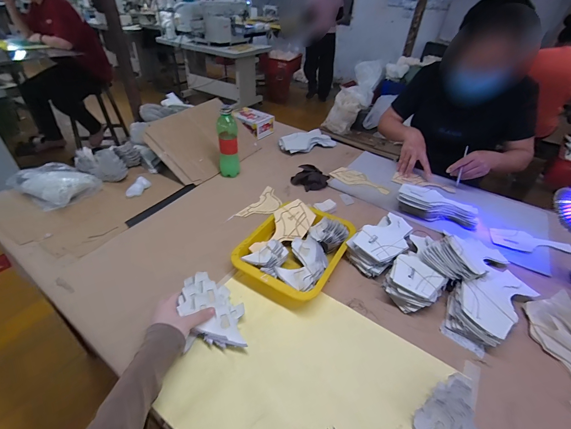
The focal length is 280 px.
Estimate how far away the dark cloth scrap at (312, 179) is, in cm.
87.0
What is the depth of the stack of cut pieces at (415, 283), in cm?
56.3
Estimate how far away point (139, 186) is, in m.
0.767
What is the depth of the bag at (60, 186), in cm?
74.1
